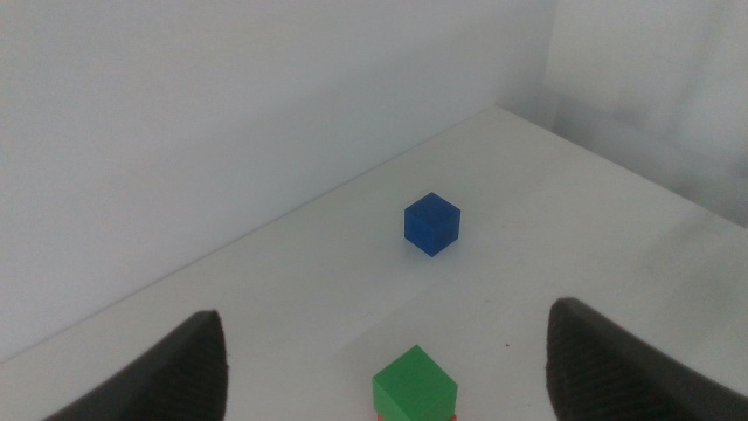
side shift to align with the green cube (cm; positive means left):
-2.9
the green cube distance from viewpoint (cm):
43.5
